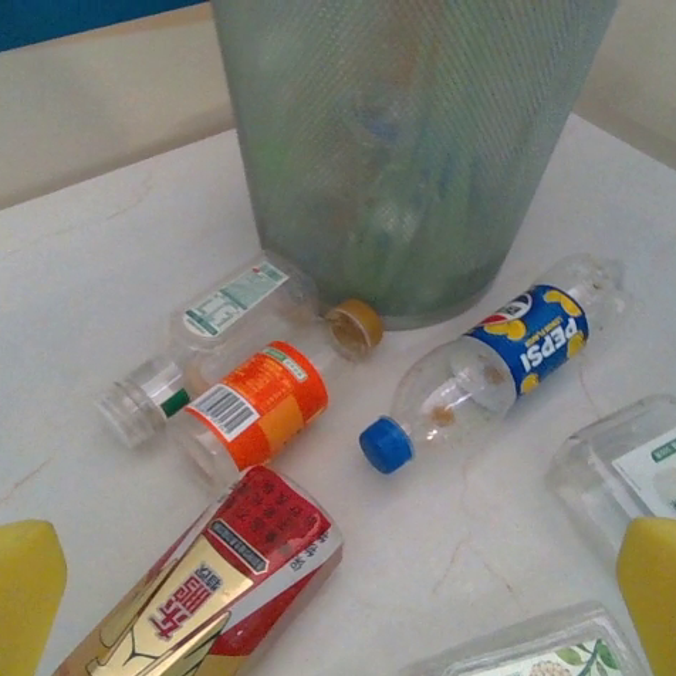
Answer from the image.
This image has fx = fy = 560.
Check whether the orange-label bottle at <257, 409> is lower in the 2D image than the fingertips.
No.
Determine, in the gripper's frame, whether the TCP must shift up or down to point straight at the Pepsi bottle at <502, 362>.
To aim directly at the Pepsi bottle at <502, 362>, the end effector must shift, in its own frame, down.
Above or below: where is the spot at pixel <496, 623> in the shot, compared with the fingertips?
In the shot, the spot at pixel <496, 623> is below the fingertips.
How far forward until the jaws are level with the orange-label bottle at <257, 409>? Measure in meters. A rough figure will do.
Looks like 0.20 meters.
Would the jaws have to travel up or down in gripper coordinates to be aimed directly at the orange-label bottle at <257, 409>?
Go down.
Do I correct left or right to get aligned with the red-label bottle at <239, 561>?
Easy: left.
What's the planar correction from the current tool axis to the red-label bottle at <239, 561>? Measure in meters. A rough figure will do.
It's 0.05 meters to the left and 0.13 meters down in the gripper's frame.
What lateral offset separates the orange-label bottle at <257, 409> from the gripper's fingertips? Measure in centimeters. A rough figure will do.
Should be 5 centimeters to the left.
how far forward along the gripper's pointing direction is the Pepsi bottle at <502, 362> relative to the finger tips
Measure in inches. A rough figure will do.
9 inches in the pointing direction.
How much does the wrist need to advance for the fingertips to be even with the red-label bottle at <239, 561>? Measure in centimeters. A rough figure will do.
Roughly 12 centimeters.
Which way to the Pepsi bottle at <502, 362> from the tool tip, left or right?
Hmm, right.
